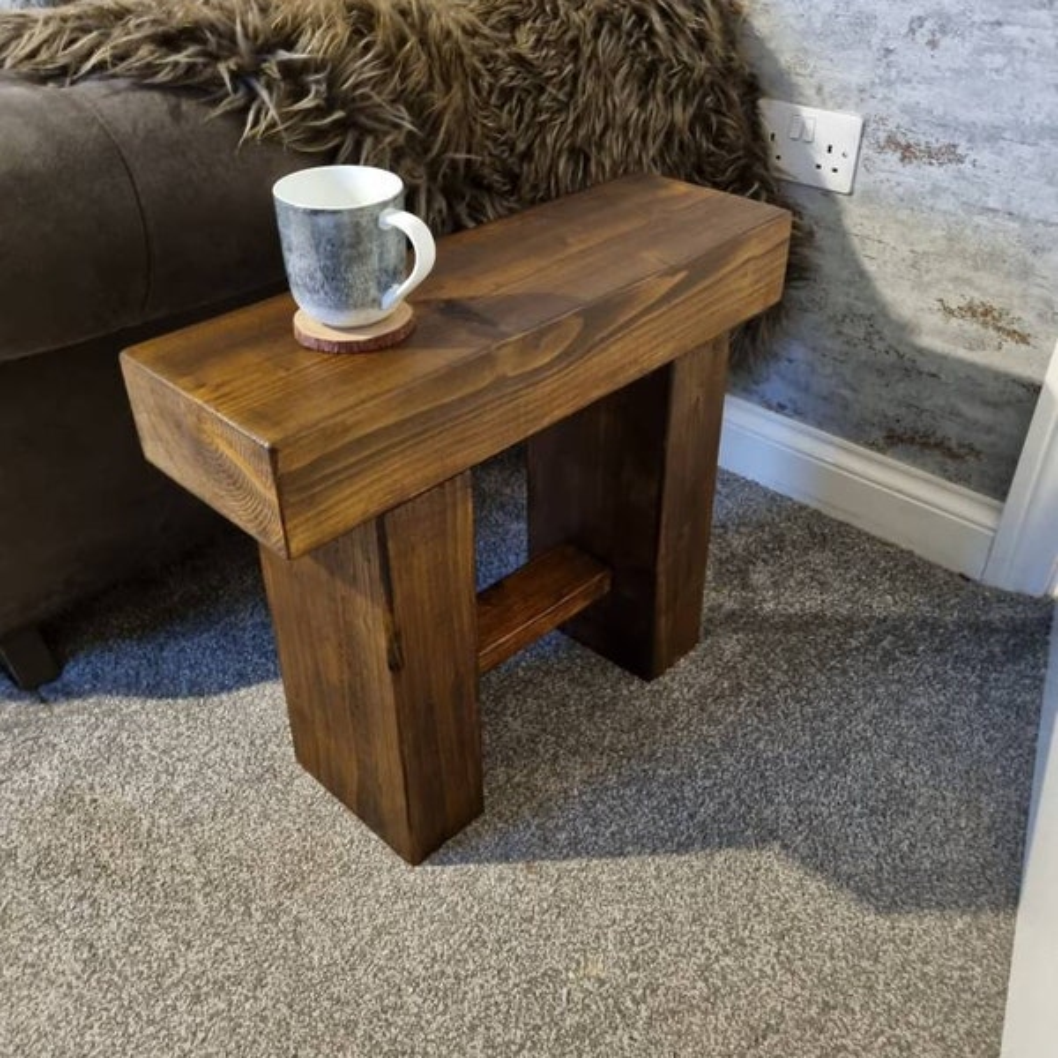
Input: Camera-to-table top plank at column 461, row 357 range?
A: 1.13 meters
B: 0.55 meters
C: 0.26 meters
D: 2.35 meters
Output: A
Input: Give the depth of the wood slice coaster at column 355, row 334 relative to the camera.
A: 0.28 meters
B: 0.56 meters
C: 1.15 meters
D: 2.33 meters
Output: C
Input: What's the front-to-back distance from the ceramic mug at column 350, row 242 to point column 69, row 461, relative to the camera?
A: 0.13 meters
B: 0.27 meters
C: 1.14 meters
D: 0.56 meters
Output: B
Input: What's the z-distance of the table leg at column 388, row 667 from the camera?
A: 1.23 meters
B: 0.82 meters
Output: A
